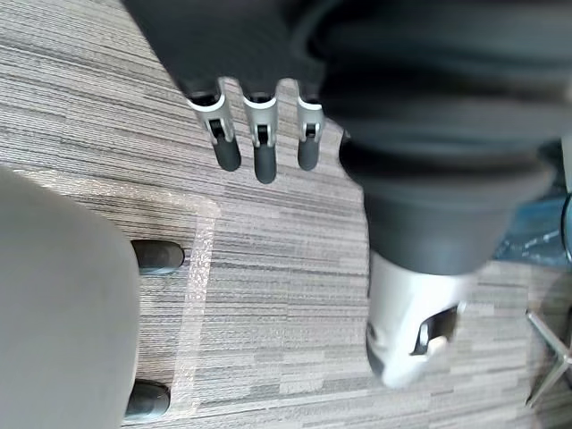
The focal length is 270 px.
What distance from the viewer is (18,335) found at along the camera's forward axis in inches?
5.08

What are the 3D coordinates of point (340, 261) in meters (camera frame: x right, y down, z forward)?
(0.111, 0.101, 0.675)

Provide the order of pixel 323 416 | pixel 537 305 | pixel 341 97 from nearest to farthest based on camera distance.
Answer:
pixel 341 97 → pixel 323 416 → pixel 537 305

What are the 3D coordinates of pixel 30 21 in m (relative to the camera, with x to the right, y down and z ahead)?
(-0.455, -0.342, 0.448)

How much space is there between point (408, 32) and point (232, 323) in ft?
1.955

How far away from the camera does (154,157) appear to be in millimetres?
515

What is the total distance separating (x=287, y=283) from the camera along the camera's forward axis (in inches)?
24.25

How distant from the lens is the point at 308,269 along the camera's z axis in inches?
25.16

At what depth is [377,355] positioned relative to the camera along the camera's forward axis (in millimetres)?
81

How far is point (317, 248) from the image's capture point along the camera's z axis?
2.138 feet

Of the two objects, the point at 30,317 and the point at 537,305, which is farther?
the point at 537,305

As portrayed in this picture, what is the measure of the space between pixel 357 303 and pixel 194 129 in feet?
1.829

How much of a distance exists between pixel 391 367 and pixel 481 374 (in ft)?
3.563

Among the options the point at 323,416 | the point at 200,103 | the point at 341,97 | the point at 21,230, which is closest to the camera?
the point at 341,97

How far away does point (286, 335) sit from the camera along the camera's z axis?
0.609 metres

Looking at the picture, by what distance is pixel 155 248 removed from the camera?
49.2 centimetres

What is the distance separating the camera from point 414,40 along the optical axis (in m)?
0.039

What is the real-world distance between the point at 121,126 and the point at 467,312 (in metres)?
1.055

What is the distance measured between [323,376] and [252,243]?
363mm

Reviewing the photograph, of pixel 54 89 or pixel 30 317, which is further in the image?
pixel 54 89

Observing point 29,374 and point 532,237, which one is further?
point 532,237

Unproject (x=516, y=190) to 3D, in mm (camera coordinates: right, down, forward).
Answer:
(37, -5, 46)

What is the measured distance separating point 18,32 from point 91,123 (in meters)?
0.185
